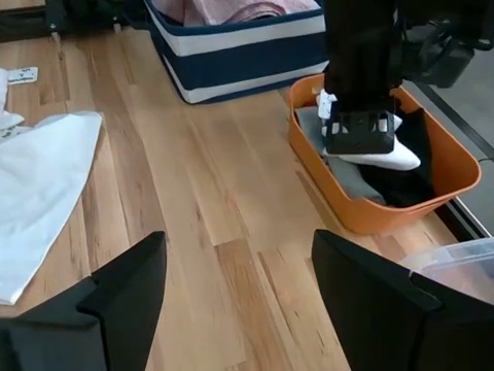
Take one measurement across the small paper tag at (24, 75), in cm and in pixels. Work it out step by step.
Real size ≈ 4.4 cm
Opposite edges: (9, 77), (37, 74)
Size in the image = √((37 − 9)² + (77 − 74)²) = 28 px
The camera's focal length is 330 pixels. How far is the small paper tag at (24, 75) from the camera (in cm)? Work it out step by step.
Distance from the camera = focal length × real size / size in the image = 330 × 4.4 / 28 = 51.9 cm
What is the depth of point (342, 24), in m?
0.27
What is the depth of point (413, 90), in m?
1.88
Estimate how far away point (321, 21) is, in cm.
43.2
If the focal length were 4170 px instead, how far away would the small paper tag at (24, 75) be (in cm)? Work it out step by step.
Distance from the camera = focal length × real size / size in the image = 4170 × 4.4 / 28 = 655.3 cm
